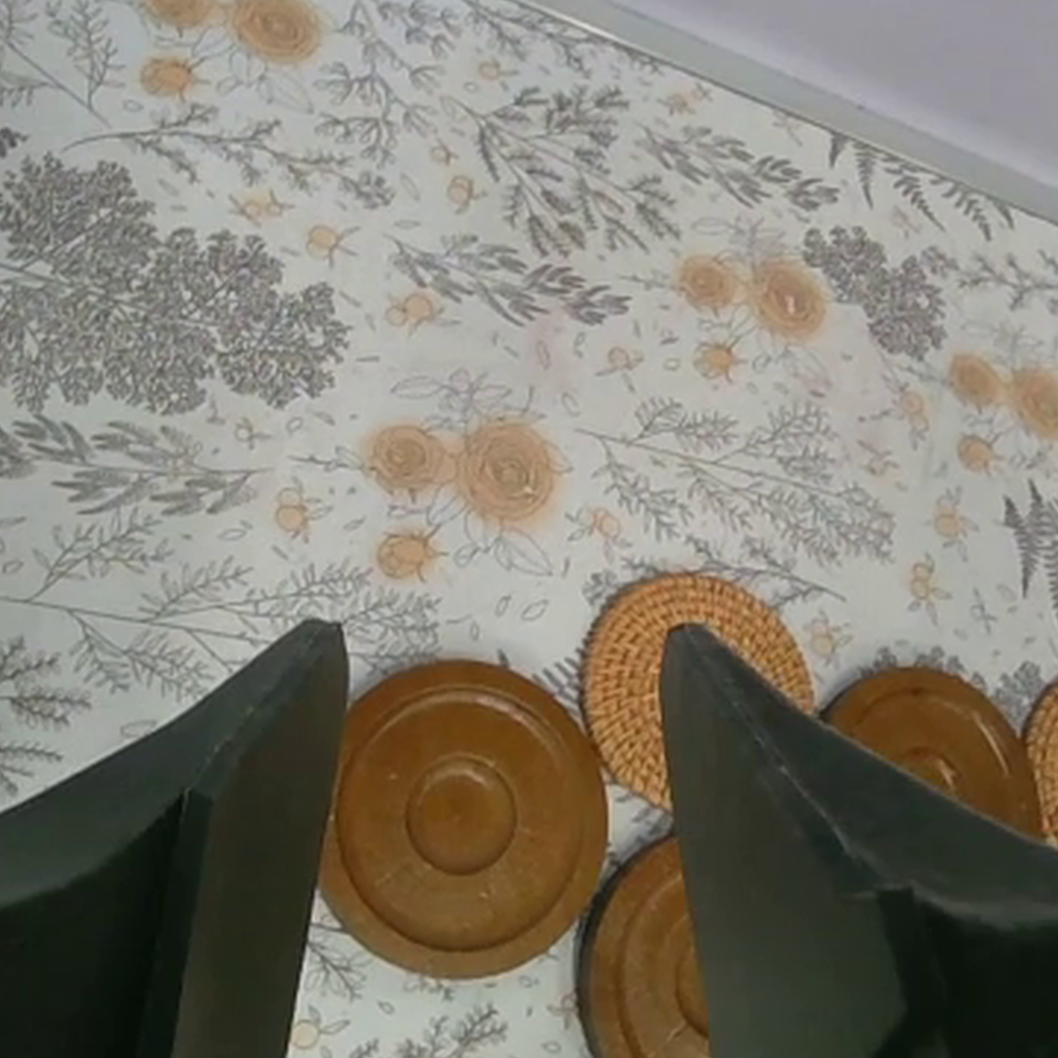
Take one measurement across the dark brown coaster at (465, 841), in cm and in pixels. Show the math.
True span ≈ 10.7 cm
Edges: (441, 977), (497, 667)
Span in the image = √((497 − 441)² + (977 − 667)²) = 315 px
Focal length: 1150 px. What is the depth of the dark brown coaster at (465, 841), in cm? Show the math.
Depth = focal length × true span ÷ span in the image = 1150 × 10.7 ÷ 315 = 39.1 cm
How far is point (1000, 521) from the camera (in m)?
0.54
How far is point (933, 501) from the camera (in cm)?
52.6
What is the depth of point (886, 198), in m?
0.58
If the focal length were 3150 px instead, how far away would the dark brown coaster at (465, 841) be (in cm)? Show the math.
Depth = focal length × true span ÷ span in the image = 3150 × 10.7 ÷ 315 = 107.0 cm
